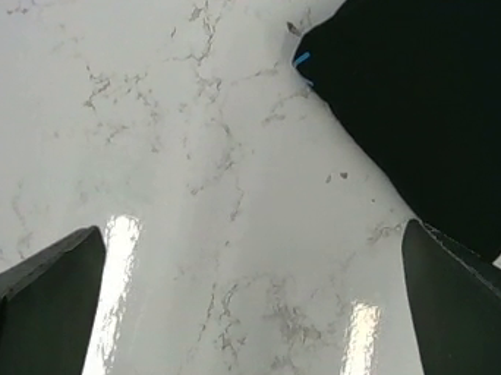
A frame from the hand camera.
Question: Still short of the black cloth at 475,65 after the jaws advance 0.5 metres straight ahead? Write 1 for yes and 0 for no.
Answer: 0

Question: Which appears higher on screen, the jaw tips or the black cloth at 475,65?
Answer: the black cloth at 475,65

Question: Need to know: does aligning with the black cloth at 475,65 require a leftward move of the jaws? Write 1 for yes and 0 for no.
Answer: 0

